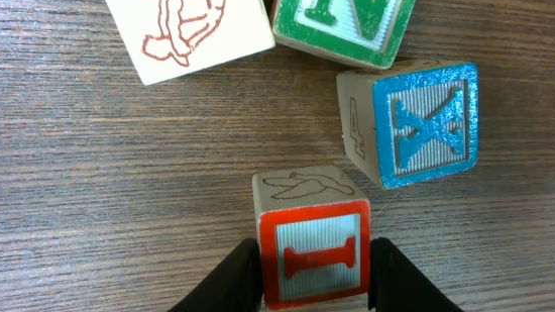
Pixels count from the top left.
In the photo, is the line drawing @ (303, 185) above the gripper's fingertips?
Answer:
yes
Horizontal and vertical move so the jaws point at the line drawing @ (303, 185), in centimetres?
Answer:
0.4 to the left; 1.6 up
